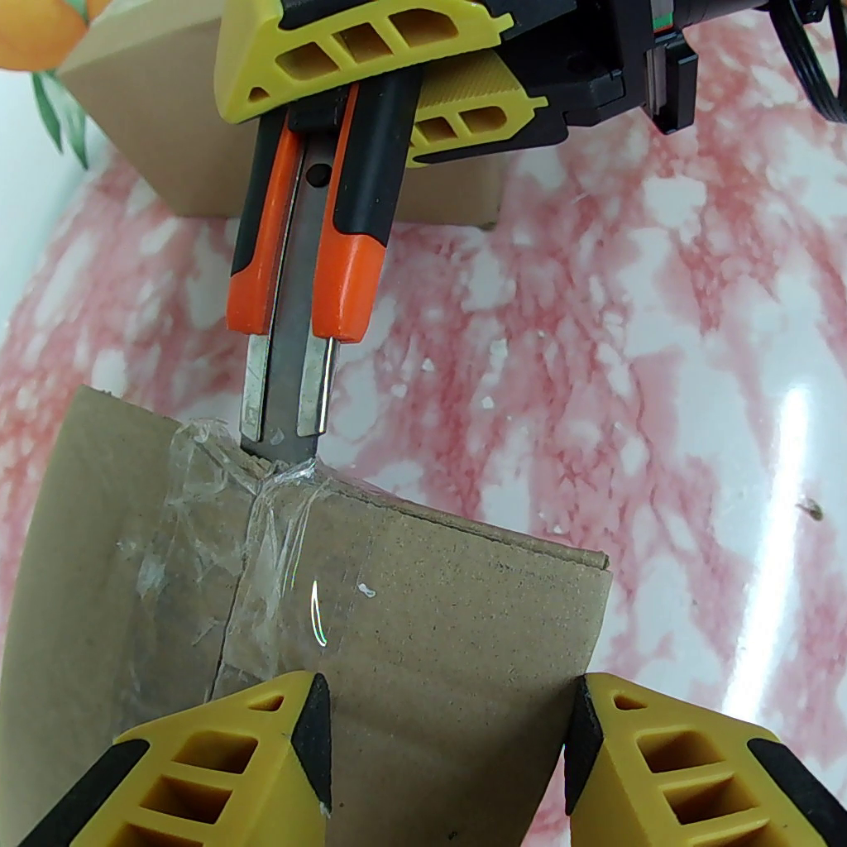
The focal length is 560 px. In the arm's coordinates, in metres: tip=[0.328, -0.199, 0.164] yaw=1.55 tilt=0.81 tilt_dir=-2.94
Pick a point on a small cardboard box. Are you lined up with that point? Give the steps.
Small cardboard box: at (440, 596)
Going straight down, the gripper lands at: (415, 683)
Error right in the image: about 0.006 m
Error up in the image: about 0.016 m
Image right, in the arm's axes = (cos(yaw), sin(yaw)) = (cos(1.55), sin(1.55)) = (0.021, 1.000)
Image up, in the arm's axes = (-sin(yaw), cos(yaw)) = (-1.000, 0.021)
Move = error right * image right + error up * image up = 0.006 * (0.021, 1.000) + 0.016 * (-1.000, 0.021) = (-0.016, 0.006) m
Target = tip + move = (0.328, -0.199) + (-0.016, 0.006) = (0.312, -0.193) m
Length of the move = sqrt((-0.016)^2 + 0.006^2) = 0.017 m
Lined up (within 0.02 m)? 0.017 < 0.02, so yes
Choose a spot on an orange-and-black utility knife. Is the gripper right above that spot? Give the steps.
Orange-and-black utility knife: at (349, 272)
Going straight down, the gripper lands at: (415, 683)
Error right in the image: about -0.011 m
Error up in the image: about 0.076 m
Image right, in the arm's axes = (cos(yaw), sin(yaw)) = (cos(1.55), sin(1.55)) = (0.021, 1.000)
Image up, in the arm's axes = (-sin(yaw), cos(yaw)) = (-1.000, 0.021)
Move = error right * image right + error up * image up = -0.011 * (0.021, 1.000) + 0.076 * (-1.000, 0.021) = (-0.076, -0.009) m
Target = tip + move = (0.328, -0.199) + (-0.076, -0.009) = (0.252, -0.208) m
Length of the move = sqrt((-0.076)^2 + (-0.009)^2) = 0.077 m
Lined up (within 0.02 m)? 0.077 >= 0.02, so no
